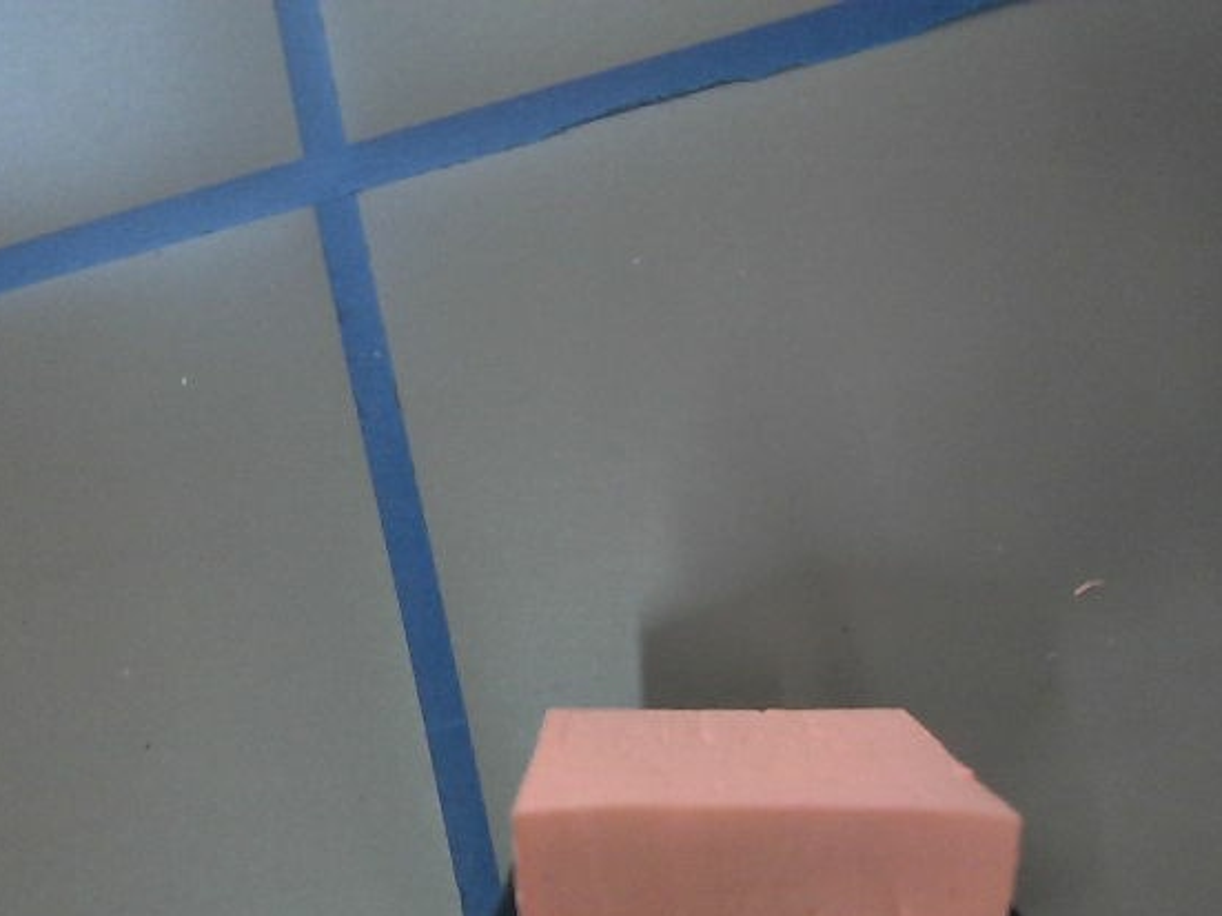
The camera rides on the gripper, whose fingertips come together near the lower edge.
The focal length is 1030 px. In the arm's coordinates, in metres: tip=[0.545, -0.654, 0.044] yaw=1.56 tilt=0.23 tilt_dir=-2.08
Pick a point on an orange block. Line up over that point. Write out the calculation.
Orange block: pixel (757, 886)
Spot straight below the gripper: (741, 906)
Offset right in the picture ≈ 0.007 m
Offset up in the picture ≈ 0.015 m
Picture right, in the arm's axes = (cos(yaw), sin(yaw)) = (cos(1.56), sin(1.56)) = (0.011, 1.000)
Picture up, in the arm's axes = (-sin(yaw), cos(yaw)) = (-1.000, 0.011)
Move = offset right × picture right + offset up × picture up = 0.007 × (0.011, 1.000) + 0.015 × (-1.000, 0.011) = (-0.015, 0.007) m
Target = tip + move = (0.545, -0.654) + (-0.015, 0.007) = (0.530, -0.647) m
Length of the move = √((-0.015)² + 0.007²) = 0.017 m
Lined up to begin with (within 0.02 m)? 0.017 < 0.02, so yes
